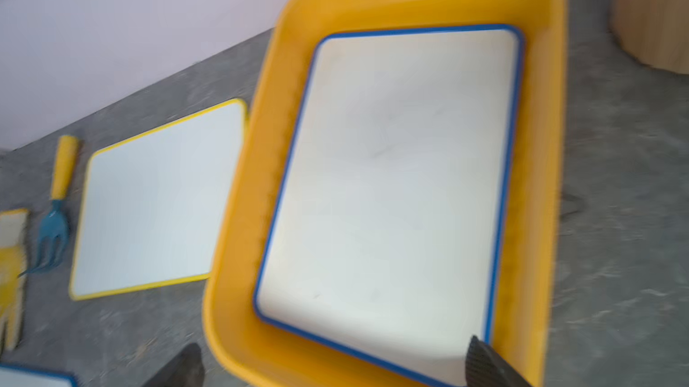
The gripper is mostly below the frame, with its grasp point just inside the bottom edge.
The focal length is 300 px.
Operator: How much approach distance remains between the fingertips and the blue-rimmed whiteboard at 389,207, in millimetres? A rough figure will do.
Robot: roughly 188 millimetres
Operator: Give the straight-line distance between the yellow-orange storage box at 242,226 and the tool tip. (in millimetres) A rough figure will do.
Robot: roughly 220 millimetres
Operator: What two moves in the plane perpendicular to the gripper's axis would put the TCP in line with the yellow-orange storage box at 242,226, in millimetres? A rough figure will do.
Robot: left by 90 millimetres and down by 74 millimetres
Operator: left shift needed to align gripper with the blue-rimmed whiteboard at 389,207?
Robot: no
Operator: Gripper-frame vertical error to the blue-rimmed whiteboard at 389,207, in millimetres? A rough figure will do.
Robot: down by 54 millimetres
